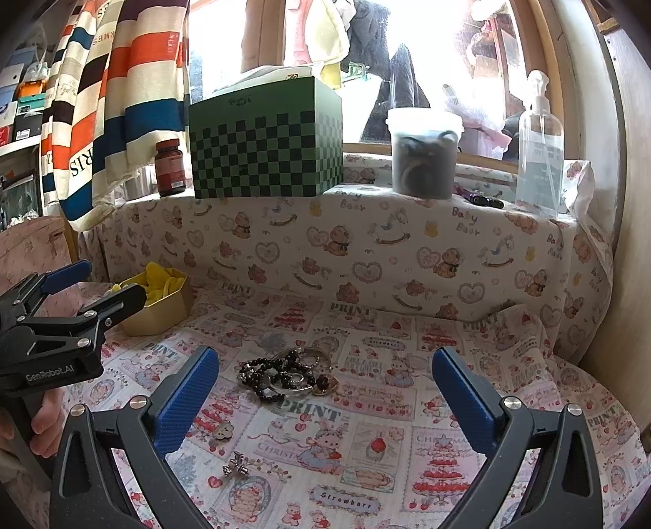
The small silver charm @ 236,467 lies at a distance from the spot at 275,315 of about 7.8 in.
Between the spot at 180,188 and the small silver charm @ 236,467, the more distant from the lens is the spot at 180,188.
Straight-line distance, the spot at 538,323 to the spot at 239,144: 16.1 in.
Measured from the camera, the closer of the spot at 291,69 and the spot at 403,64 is the spot at 291,69.
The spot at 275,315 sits 12.2 in from the camera.
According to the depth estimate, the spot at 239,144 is 10.2 in from the camera.
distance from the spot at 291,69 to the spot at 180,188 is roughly 11.3 in
